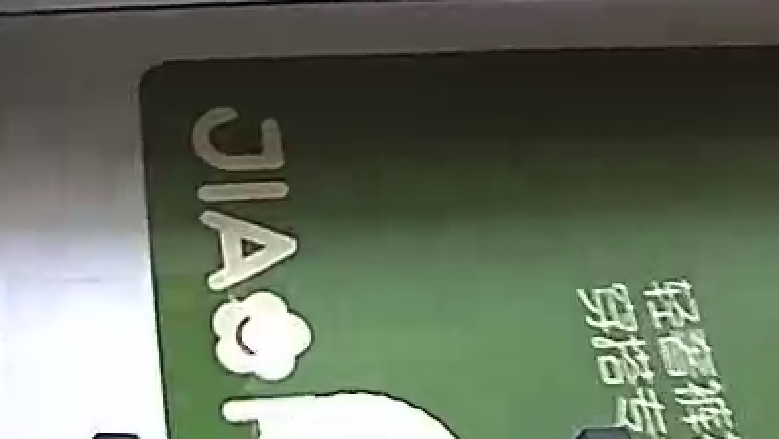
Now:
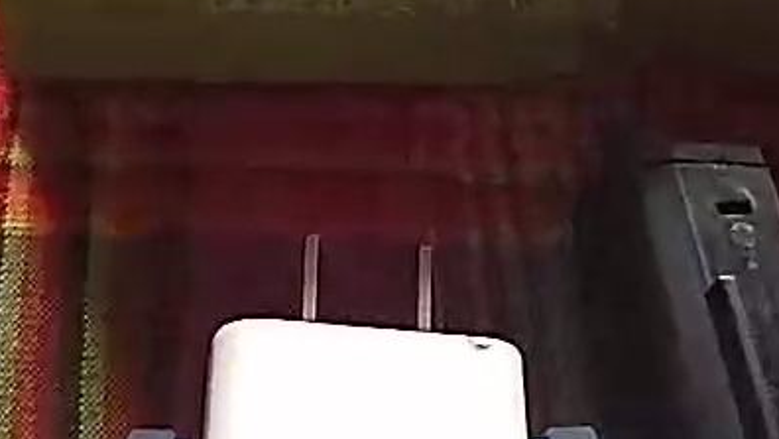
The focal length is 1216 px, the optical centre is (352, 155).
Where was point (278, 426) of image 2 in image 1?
out of view
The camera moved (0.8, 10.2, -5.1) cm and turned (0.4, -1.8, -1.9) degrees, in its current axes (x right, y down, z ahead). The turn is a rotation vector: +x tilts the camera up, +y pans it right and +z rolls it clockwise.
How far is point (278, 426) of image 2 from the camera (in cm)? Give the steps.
Same point in image 1: out of view, so can't triangulate
Estimated depth ≈ 11.3 cm
